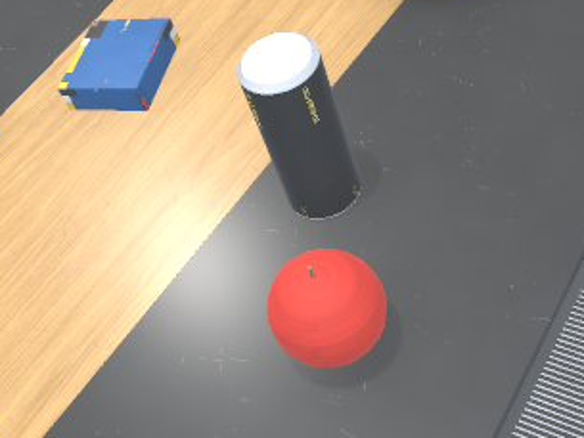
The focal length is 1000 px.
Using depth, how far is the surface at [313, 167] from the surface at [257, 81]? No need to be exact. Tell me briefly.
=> It comes to 3in.
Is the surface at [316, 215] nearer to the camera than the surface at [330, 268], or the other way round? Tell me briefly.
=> The nearer one is the surface at [330, 268].
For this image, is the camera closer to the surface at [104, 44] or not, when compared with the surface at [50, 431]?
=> Nope.
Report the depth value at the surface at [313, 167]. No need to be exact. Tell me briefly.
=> Close to 26in.
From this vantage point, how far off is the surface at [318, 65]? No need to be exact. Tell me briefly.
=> Roughly 24in.
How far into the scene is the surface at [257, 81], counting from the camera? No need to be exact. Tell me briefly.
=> The camera is 24in from the surface at [257, 81].
